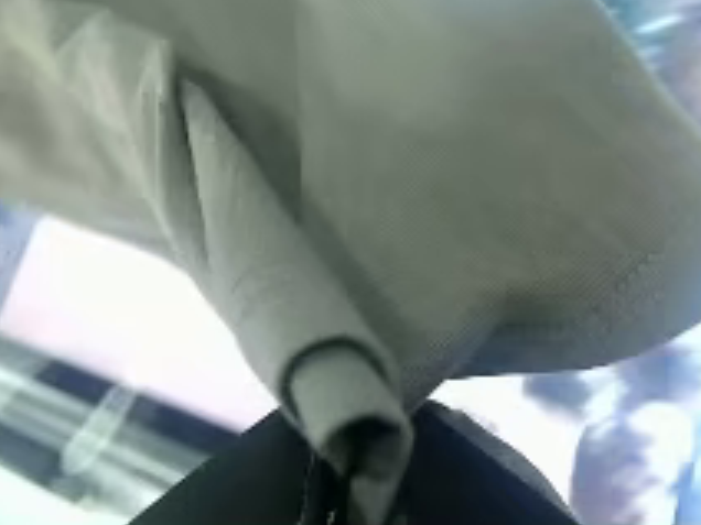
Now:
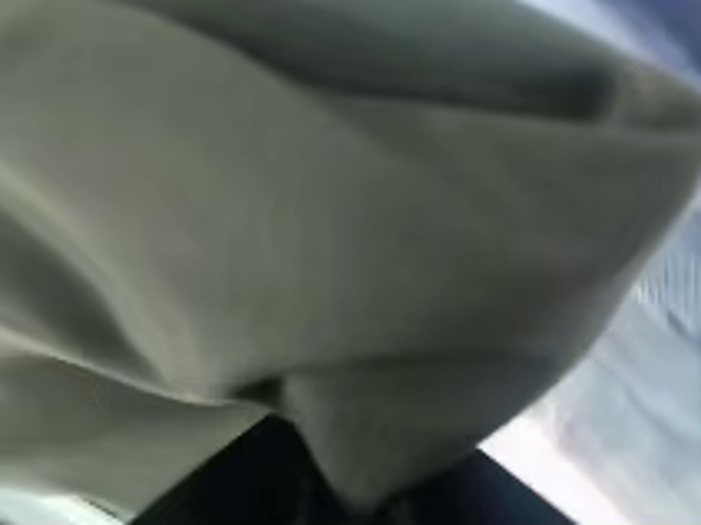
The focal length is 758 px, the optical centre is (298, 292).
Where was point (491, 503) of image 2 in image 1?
on the gripper
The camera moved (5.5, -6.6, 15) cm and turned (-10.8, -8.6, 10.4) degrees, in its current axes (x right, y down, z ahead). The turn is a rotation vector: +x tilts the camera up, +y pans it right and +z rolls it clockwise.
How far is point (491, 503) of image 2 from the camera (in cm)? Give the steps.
Match in image 1: it moves with the camera, so can't triangulate
Depth by eye ≈ 10.8 cm
